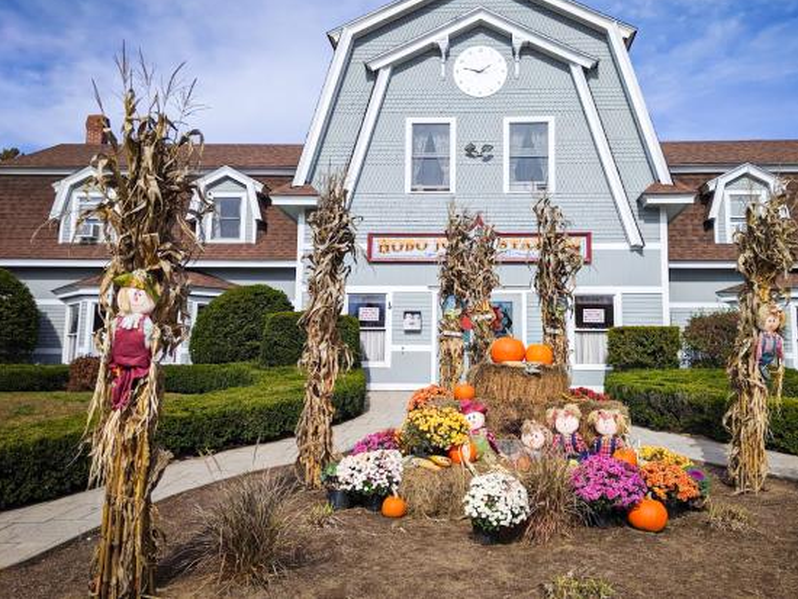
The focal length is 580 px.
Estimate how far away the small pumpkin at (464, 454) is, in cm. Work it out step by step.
Edges: (447, 452), (477, 452)
Physical size ~ 31.3 cm
Size in pixels = 477 - 447 = 30 px
Depth = focal length * physical size / size in pixels = 580 * 31.3 / 30 = 605.1 cm
